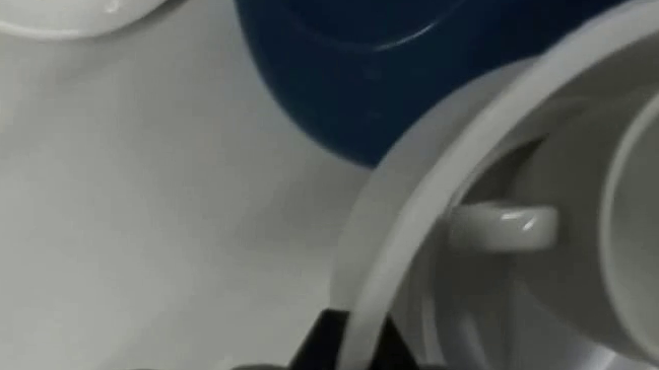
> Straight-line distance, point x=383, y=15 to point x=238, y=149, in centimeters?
That's roughly 8.0 cm.
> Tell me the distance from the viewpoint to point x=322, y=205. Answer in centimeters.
Maybe 35.9 cm.
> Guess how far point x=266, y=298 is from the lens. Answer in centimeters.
I'd say 36.6 cm.
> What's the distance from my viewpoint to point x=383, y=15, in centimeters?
The depth is 31.8 cm.
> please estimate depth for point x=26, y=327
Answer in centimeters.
Around 30.8 cm.
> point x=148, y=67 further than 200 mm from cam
Yep.
